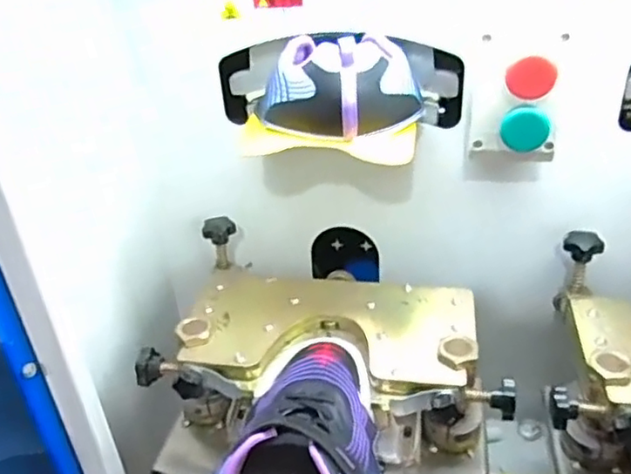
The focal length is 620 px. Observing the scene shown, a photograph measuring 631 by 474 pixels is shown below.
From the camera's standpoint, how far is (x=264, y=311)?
2.099 feet

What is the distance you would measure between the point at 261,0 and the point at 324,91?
0.137 meters

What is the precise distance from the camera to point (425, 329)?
0.608m

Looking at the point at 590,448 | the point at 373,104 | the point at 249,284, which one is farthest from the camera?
the point at 249,284

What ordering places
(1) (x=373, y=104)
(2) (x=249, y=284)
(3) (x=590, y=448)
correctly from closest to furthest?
(1) (x=373, y=104) → (3) (x=590, y=448) → (2) (x=249, y=284)

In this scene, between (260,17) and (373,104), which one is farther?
(260,17)

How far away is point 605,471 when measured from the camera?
57.5 cm

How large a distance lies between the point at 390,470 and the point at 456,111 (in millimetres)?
355

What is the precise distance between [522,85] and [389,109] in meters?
0.107

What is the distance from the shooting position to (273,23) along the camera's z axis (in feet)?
1.931

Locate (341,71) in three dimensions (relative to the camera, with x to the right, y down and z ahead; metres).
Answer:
(0.020, -0.132, 0.494)

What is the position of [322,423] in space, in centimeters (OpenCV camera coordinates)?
(0.6, 14.9, 49.9)

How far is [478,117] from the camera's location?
597 mm

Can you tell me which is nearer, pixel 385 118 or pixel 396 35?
pixel 385 118

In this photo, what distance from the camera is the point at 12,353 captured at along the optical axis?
0.487m

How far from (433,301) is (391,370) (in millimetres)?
113

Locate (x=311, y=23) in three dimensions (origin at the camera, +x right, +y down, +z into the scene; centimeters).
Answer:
(-0.4, -20.0, 58.3)

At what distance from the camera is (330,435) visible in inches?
19.12

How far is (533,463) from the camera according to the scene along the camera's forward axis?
781mm

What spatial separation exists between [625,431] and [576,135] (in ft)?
0.895

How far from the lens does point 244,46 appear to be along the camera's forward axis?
604 mm

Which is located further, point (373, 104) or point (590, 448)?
point (590, 448)

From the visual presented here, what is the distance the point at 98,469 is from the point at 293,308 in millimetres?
240
